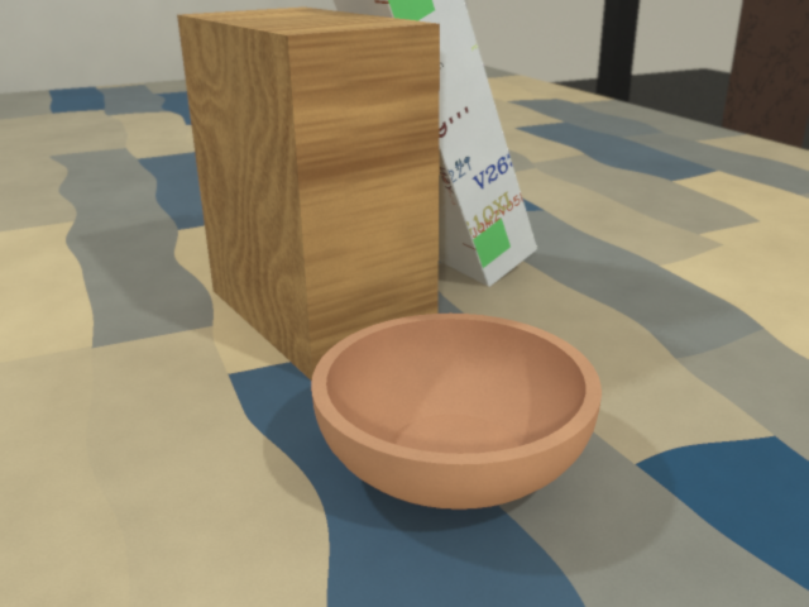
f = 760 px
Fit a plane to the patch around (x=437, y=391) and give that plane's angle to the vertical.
49°

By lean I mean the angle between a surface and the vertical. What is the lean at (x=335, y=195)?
0°

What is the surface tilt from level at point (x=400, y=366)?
61°

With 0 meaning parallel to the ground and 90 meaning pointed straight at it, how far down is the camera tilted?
25°

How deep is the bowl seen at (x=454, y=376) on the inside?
3 cm

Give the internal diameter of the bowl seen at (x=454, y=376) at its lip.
9 cm

